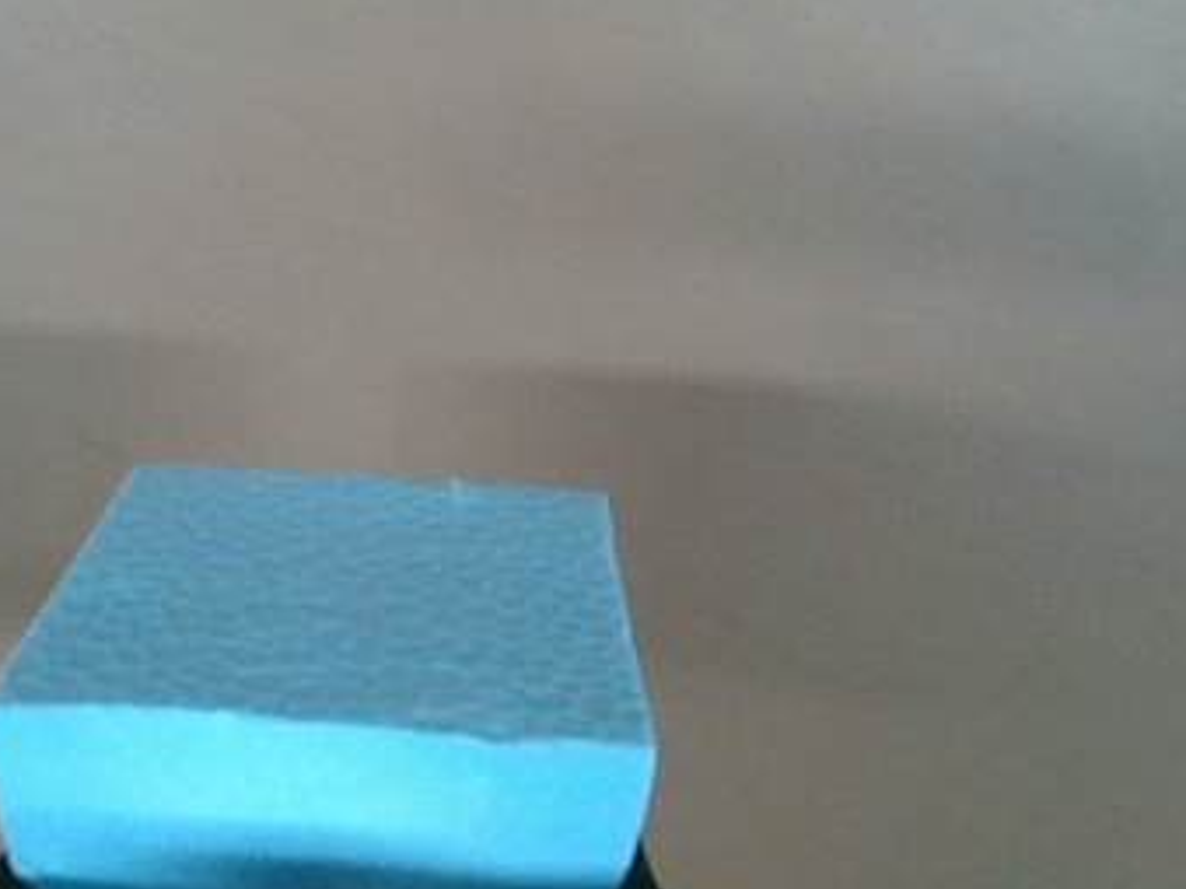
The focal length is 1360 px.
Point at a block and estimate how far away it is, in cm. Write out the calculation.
Location: (316, 733)
Opposite edges: (3, 827), (640, 837)
Span in the image = √((640 - 3)² + (837 - 827)²) = 637 px
Physical span ≈ 6.1 cm
Distance = focal length × physical span / span in the image = 1360 × 6.1 / 637 = 13.0 cm
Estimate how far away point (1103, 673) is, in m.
0.30
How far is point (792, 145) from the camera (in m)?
0.28
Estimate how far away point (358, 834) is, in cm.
13.0
